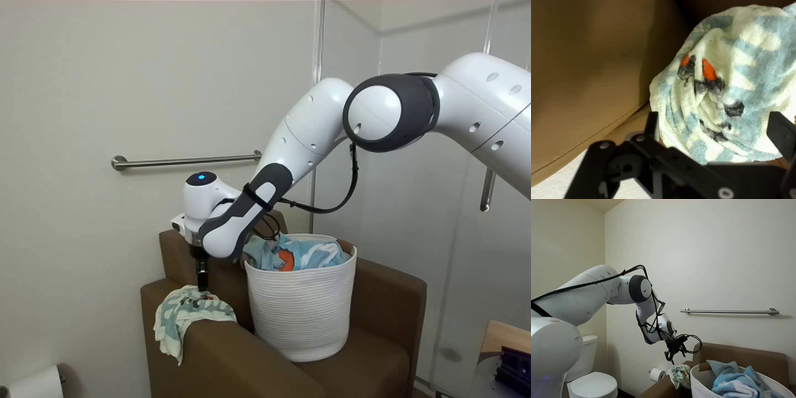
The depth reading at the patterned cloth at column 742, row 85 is 22 centimetres.
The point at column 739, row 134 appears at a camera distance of 23 centimetres.
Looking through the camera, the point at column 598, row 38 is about 27 centimetres away.
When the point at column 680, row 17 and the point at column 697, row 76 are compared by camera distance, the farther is the point at column 680, row 17.
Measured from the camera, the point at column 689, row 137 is 26 centimetres away.
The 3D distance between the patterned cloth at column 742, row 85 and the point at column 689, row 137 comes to 9 centimetres.
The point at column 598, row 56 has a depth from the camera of 27 centimetres.
